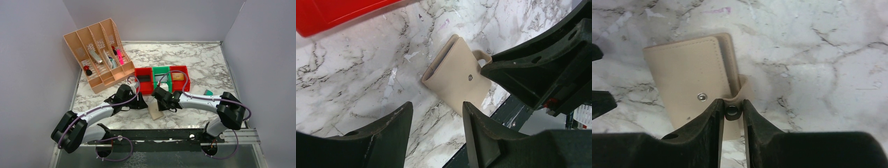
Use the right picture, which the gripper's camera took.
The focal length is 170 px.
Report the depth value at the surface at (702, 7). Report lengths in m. 0.144 m.
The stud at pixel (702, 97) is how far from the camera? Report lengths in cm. It's roughly 15.9 cm from the lens.
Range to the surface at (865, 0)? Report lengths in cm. 12.9 cm, roughly.
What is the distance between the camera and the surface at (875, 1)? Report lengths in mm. Around 129 mm.
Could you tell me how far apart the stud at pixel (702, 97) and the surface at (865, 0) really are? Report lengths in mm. Looks like 153 mm.
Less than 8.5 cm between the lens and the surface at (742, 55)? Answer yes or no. No.
